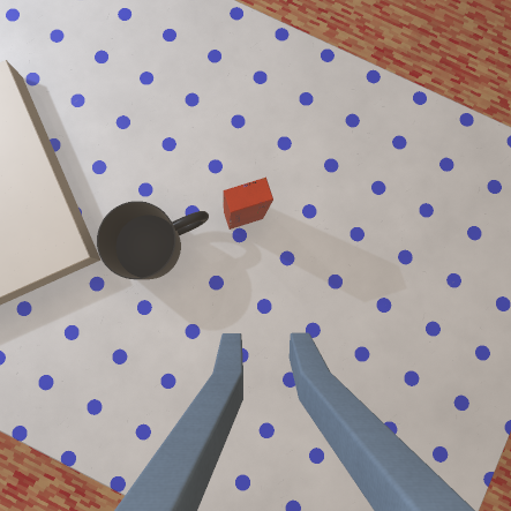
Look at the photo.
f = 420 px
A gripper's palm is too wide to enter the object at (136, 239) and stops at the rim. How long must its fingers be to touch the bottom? ~6.3 cm
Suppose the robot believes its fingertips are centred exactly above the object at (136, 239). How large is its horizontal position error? ~11.8 cm
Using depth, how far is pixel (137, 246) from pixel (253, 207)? ~15.8 cm
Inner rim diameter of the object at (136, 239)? ~7.4 cm
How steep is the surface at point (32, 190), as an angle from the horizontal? ~0 deg
